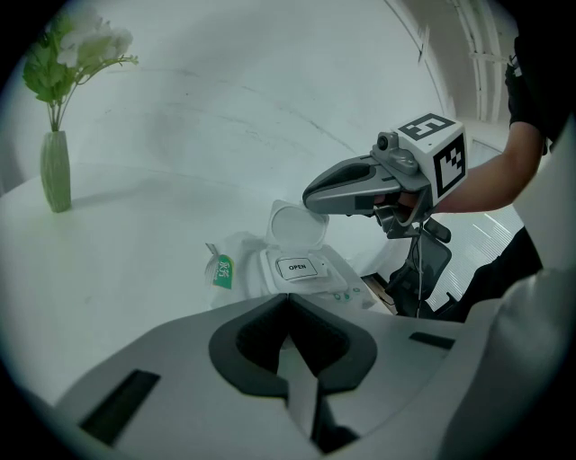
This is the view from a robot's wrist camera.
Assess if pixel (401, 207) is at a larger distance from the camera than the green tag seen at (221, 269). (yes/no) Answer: Yes
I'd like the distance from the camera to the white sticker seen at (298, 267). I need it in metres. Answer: 0.141m
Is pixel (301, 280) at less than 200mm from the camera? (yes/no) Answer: Yes
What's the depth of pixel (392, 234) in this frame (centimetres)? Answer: 17.5cm
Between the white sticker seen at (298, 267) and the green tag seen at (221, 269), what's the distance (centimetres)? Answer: 7.6cm
